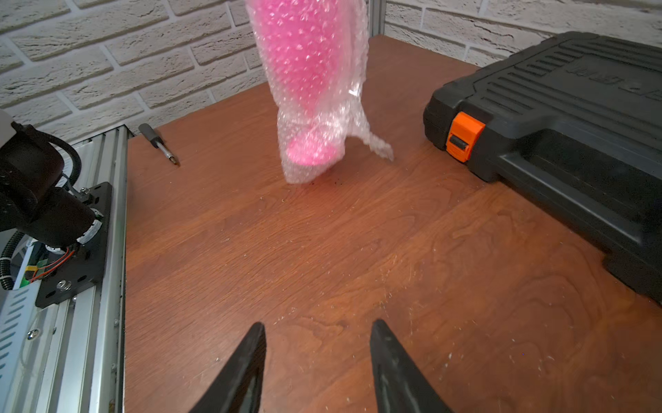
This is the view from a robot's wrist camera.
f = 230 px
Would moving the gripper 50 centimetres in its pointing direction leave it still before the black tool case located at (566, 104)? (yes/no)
no

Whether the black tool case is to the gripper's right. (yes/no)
yes

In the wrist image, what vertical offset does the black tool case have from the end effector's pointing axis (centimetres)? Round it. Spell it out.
seven centimetres up

